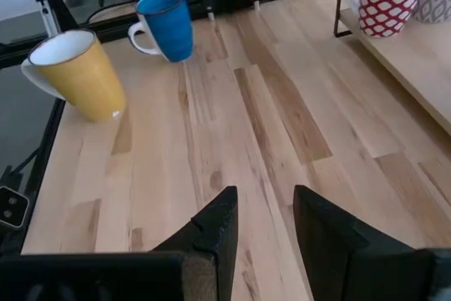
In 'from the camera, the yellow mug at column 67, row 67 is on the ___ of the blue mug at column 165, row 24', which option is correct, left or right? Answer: left
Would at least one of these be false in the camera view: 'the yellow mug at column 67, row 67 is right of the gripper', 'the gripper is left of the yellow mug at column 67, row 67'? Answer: yes
